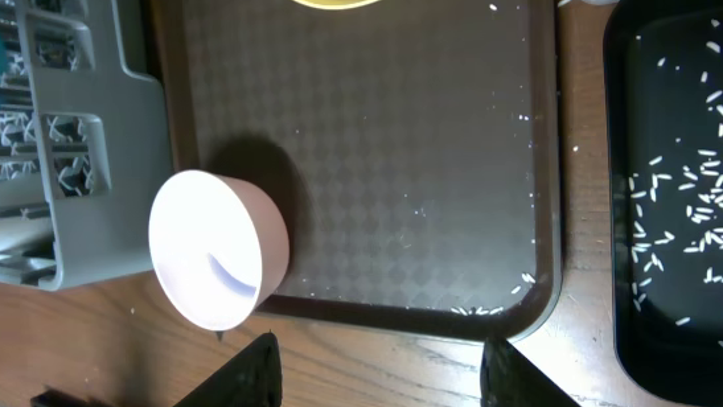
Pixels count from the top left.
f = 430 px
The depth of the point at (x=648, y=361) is 21.5 cm.
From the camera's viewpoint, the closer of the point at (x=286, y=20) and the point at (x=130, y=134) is the point at (x=286, y=20).
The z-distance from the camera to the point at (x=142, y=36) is 37.8 cm.
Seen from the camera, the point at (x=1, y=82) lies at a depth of 34.0 cm.
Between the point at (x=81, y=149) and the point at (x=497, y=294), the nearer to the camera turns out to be the point at (x=497, y=294).
